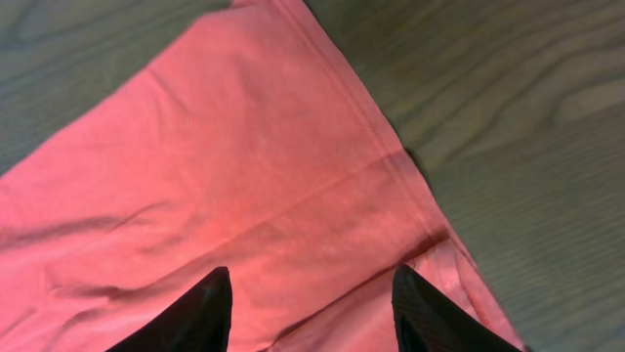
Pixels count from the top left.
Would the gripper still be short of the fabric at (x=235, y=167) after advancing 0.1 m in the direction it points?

yes

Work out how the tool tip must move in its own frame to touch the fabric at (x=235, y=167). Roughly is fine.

left 0.06 m, down 0.03 m, forward 0.17 m

